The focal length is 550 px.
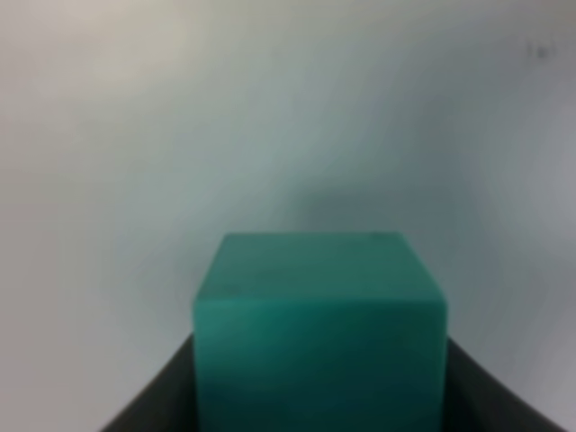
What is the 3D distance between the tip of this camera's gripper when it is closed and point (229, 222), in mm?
75

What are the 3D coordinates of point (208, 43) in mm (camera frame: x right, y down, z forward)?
(-25, -52, 166)

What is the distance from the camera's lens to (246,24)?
16.5 cm

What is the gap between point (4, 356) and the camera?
197 millimetres

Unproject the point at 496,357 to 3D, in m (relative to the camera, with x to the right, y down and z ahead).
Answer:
(0.039, 0.027, 0.106)

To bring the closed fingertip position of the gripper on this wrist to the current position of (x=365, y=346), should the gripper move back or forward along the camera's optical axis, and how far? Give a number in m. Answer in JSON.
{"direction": "back", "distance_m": 0.023}

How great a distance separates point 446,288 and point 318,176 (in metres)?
0.065

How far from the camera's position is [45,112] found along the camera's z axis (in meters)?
0.168

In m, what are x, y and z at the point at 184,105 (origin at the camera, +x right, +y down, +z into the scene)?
(-0.033, -0.035, 0.171)

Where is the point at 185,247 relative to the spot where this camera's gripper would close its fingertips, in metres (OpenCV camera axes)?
(-0.038, -0.019, 0.068)

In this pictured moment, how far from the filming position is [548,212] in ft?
0.643

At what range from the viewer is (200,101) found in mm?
171

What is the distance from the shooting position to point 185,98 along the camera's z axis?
171 mm

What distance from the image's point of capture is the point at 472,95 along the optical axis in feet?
0.586

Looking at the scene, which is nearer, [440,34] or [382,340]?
[382,340]

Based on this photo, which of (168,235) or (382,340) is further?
(168,235)

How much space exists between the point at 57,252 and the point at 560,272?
7.05 inches

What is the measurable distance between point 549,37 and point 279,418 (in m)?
0.146

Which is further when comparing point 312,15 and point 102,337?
point 102,337

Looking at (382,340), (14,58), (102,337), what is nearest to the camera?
(382,340)

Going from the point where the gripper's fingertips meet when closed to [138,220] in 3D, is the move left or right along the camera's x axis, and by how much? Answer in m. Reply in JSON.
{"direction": "left", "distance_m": 0.053}

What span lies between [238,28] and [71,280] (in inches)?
3.96

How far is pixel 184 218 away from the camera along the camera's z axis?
18.4 cm

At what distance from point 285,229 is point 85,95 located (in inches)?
3.00

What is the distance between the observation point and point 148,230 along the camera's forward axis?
0.606ft

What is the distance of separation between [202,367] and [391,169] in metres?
0.109

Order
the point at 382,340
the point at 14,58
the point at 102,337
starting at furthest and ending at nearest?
the point at 102,337
the point at 14,58
the point at 382,340
